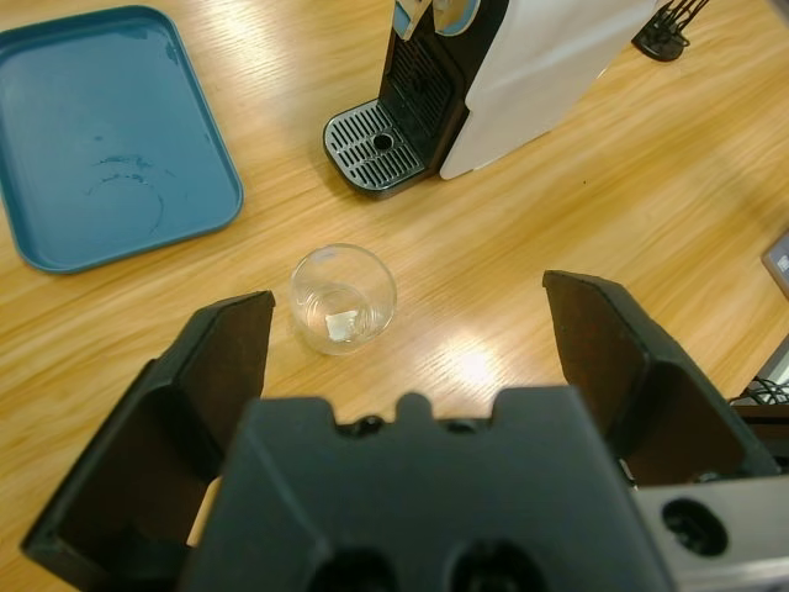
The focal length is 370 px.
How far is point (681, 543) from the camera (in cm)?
4.6
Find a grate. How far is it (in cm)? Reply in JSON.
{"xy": [371, 151], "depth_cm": 34.1}
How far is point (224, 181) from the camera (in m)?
0.32
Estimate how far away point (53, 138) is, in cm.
29.6
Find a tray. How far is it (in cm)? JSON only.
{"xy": [116, 167], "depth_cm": 30.4}
